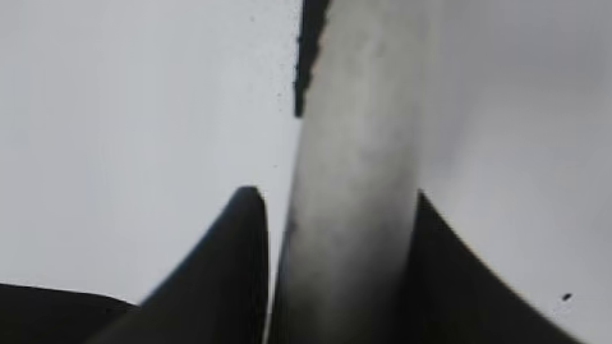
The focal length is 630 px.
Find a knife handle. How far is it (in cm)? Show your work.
Position in the image: (357, 143)
Opposite edges: (302, 121), (421, 139)
Size in pixels = √((421 − 302)² + (139 − 121)²) = 120 px
Real size ≈ 1.6 cm
Distance = focal length × real size ÷ size in pixels = 630 × 1.6 ÷ 120 = 8.4 cm
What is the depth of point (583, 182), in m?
0.241
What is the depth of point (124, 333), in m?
0.073
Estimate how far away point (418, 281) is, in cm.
8.8
